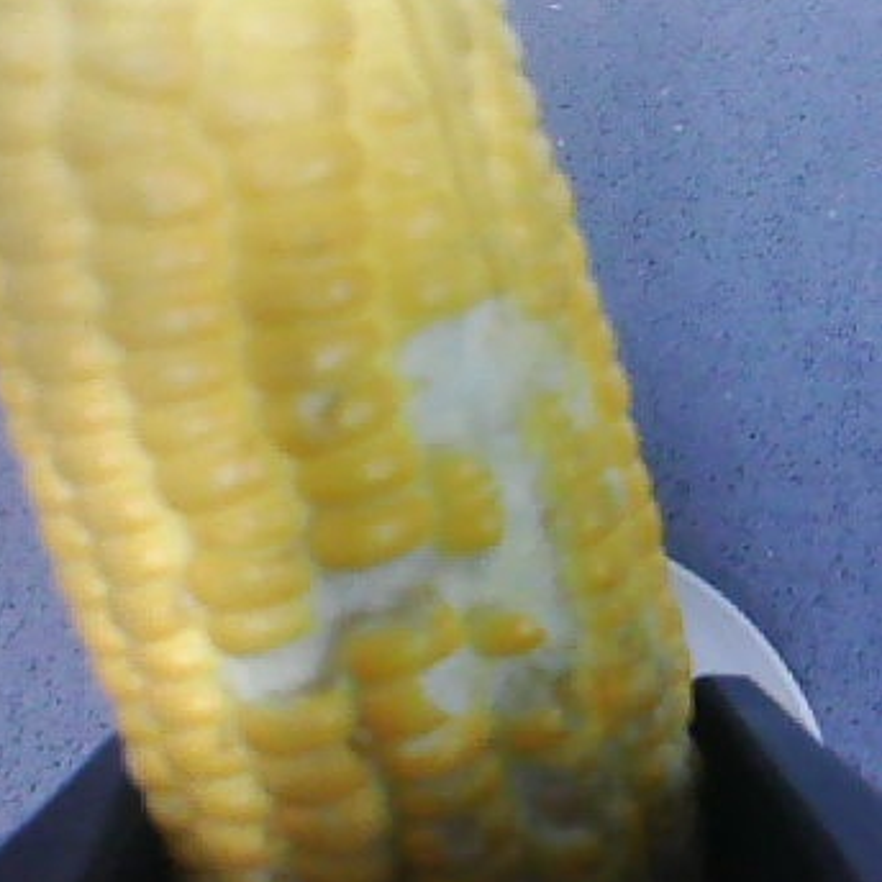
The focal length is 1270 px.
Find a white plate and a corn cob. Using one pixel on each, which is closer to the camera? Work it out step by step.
White plate: pixel (726, 647), depth ~ 42.1 cm
Corn cob: pixel (301, 352), depth ~ 8.3 cm
Compare the depths: 8.3 < 42.1
Closer: corn cob
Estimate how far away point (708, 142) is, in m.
0.56
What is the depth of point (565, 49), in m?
0.59
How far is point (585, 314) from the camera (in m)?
0.09
